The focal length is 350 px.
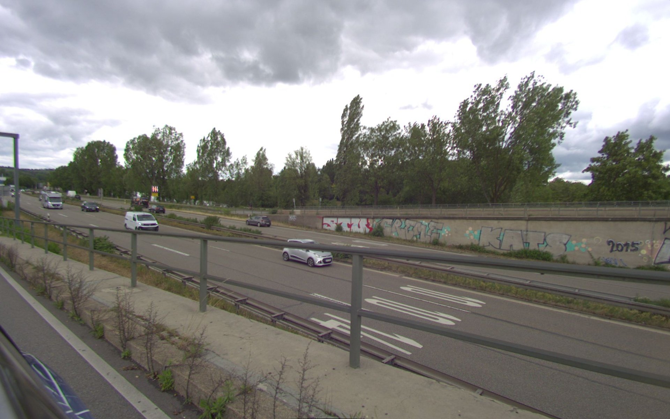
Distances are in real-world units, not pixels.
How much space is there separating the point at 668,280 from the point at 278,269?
82.6 ft

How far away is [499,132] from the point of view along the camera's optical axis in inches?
1584

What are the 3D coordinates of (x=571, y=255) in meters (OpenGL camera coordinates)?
(19.25, -3.65, -27.73)

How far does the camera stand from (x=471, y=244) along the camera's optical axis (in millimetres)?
32908

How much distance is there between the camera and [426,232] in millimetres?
35913

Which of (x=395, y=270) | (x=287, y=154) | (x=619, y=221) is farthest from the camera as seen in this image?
(x=287, y=154)

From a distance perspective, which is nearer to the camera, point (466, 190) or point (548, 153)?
point (548, 153)

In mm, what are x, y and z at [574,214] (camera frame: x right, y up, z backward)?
(23122, -599, -32945)

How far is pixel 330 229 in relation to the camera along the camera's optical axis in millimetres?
44894

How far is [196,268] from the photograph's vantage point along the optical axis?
789 inches

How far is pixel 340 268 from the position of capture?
72.7 feet

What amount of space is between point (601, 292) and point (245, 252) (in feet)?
74.3

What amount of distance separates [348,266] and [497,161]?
98.5 feet

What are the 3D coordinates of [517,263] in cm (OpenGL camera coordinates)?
(1496, -426, -2777)

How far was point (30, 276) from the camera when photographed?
24.1ft

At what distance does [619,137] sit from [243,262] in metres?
37.3

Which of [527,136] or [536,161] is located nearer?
[527,136]

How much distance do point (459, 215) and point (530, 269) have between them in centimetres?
1501

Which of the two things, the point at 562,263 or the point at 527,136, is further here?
the point at 527,136

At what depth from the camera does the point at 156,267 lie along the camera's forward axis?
17.3 meters

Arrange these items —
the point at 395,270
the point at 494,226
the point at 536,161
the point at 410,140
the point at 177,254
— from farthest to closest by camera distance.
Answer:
the point at 410,140
the point at 536,161
the point at 494,226
the point at 177,254
the point at 395,270

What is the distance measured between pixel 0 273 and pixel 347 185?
172 feet

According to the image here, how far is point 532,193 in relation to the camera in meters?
48.0
